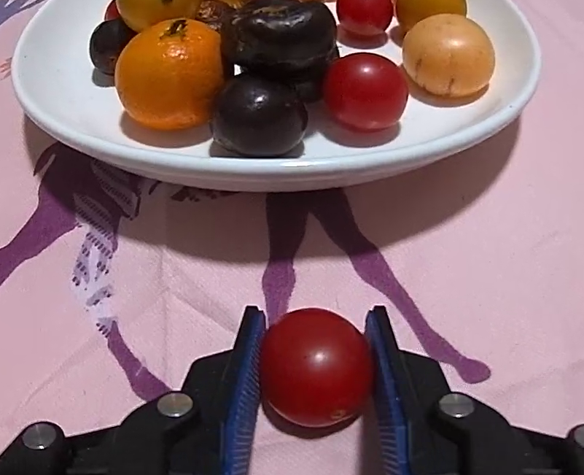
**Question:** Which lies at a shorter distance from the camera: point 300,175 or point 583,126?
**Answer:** point 300,175

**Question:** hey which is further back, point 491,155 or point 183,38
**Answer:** point 491,155

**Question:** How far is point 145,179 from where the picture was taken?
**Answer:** 163 millimeters

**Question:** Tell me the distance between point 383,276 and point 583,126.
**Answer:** 143 millimeters

